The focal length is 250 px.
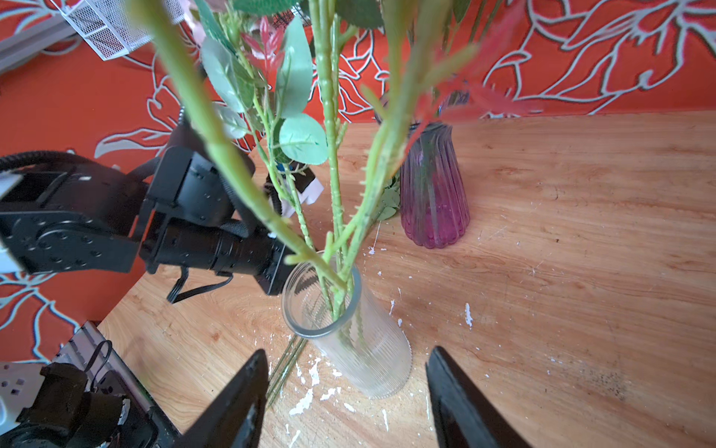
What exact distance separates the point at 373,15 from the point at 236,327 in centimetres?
47.5

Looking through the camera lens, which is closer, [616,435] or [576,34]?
[616,435]

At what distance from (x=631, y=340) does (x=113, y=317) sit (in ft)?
2.96

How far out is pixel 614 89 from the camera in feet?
1.44

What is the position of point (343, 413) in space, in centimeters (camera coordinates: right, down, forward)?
(-0.7, 23.0, 31.3)

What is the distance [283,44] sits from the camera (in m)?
0.15

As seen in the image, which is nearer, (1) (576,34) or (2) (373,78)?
(1) (576,34)

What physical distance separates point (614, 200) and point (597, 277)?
12.5cm

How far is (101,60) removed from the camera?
56.0cm

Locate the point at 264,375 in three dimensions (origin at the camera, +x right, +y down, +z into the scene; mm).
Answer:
(-30, 54, 90)

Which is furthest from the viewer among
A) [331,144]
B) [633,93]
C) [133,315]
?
[133,315]

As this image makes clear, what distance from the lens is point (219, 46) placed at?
0.467 ft

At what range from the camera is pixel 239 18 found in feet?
0.45

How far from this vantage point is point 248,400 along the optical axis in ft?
0.25

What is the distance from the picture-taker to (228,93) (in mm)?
155

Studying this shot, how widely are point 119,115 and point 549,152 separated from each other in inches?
36.43

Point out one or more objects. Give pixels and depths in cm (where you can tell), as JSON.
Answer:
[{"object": "purple ribbed vase", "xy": [432, 194], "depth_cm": 33.3}, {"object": "clear ribbed vase", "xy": [360, 349]}]

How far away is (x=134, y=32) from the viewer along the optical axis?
1.615ft
